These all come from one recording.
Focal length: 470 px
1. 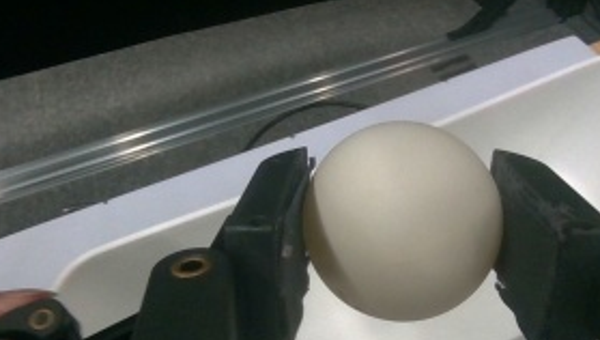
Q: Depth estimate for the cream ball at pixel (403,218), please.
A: Looks like 8.2 cm.
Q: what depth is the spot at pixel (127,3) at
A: The camera is 112.8 cm from the spot at pixel (127,3).
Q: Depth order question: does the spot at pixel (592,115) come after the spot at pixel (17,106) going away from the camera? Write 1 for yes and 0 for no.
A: 0
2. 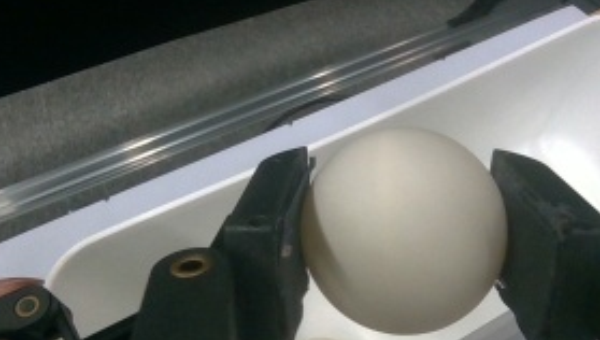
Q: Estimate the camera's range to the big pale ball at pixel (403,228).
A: Around 7.9 cm.
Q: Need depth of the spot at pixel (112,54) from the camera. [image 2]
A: 122.1 cm, roughly.
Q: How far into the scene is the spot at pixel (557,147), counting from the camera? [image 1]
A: I'd estimate 26.5 cm.
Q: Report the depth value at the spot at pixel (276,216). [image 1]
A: Approximately 7.7 cm.
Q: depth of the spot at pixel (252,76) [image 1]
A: Around 129.4 cm.
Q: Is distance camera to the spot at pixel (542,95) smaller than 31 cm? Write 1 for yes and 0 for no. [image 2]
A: 1
